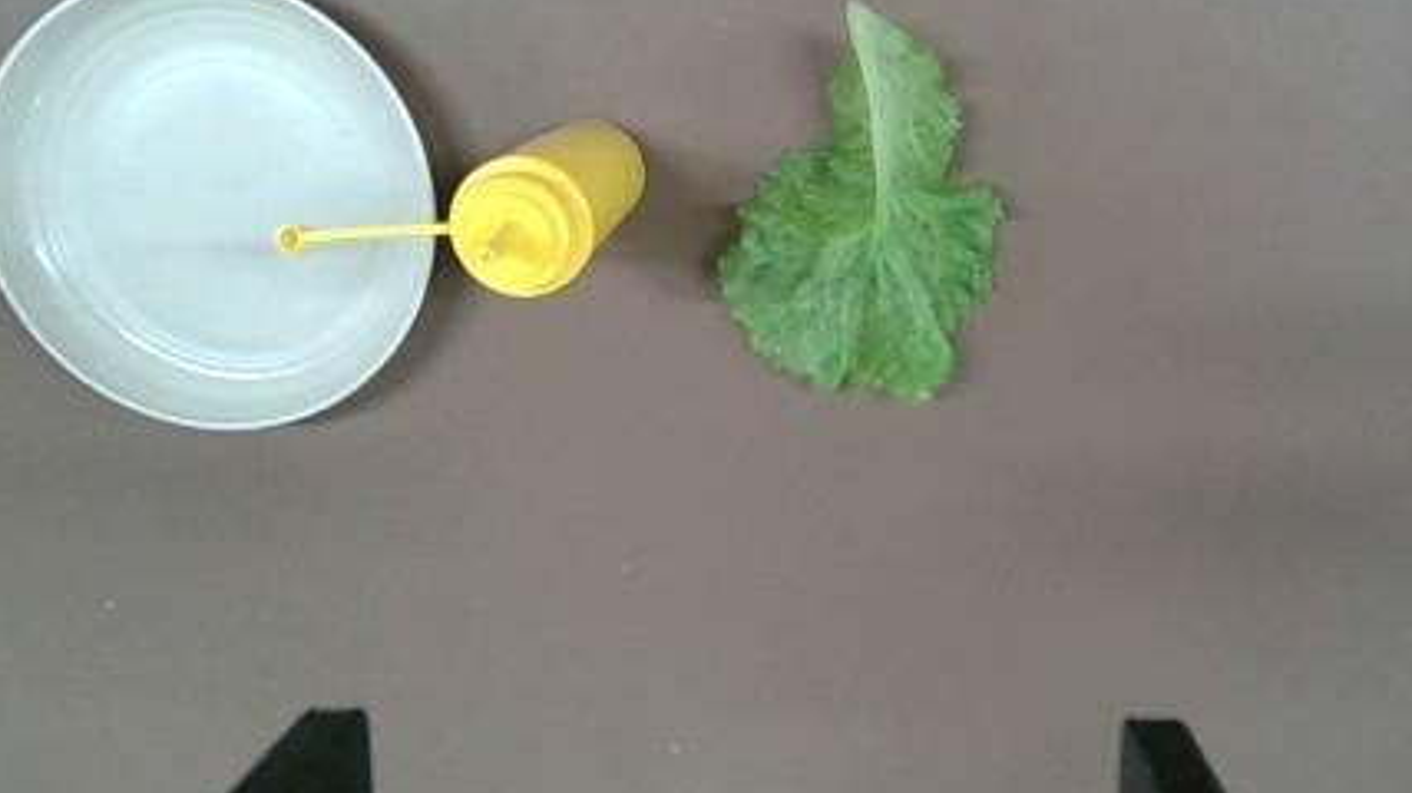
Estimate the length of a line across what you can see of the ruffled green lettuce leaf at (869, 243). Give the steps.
Physical size ~ 14.1 cm
Endpoints: (797, 378), (951, 93)
Apparent size = sqrt((951 - 797)**2 + (378 - 93)**2) = 324 px
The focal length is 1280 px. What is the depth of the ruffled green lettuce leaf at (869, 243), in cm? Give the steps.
Distance from the camera = focal length * physical size / apparent size = 1280 * 14.1 / 324 = 55.7 cm
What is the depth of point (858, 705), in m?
0.612
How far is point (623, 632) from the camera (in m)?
0.606
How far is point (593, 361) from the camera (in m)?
0.578
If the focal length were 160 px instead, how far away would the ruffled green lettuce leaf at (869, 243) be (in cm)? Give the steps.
Distance from the camera = focal length * physical size / apparent size = 160 * 14.1 / 324 = 7.0 cm
